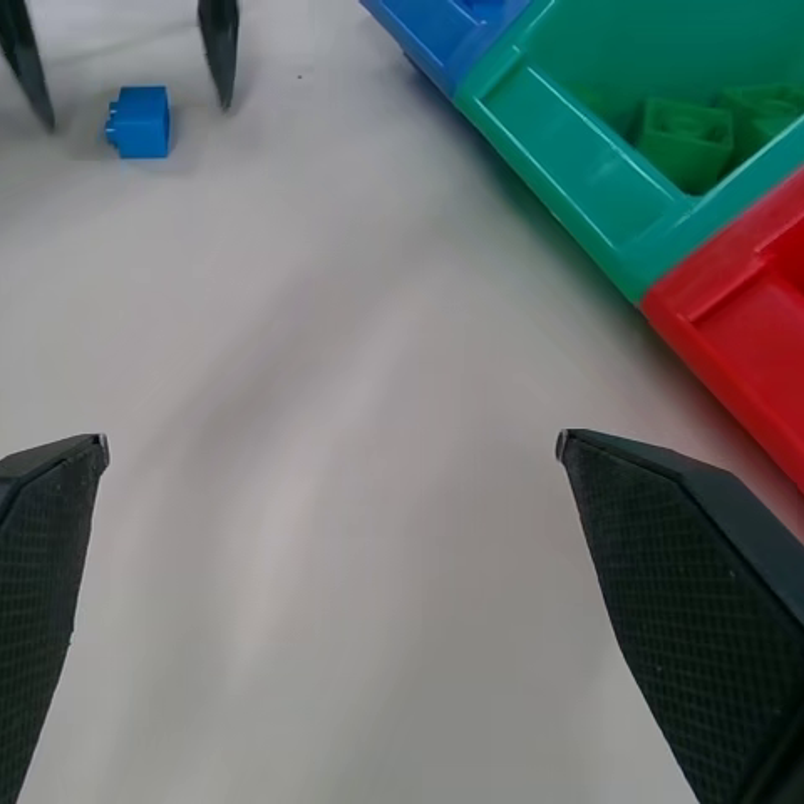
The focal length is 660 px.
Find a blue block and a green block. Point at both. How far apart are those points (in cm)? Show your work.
Blue block: pixel (138, 124), depth: about 25.4 cm
Green block: pixel (685, 141), depth: about 24.1 cm
Gap across the image: about 20.5 cm
Depth gap = 25.4 - 24.1 = 1.3 cm
Total distance = sqrt(gap across the image^2 + depth gap^2) = sqrt(20.5^2 + 1.3^2) = 20.5 cm
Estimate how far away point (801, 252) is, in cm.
16.9
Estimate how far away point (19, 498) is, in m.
0.072
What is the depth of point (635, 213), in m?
0.196
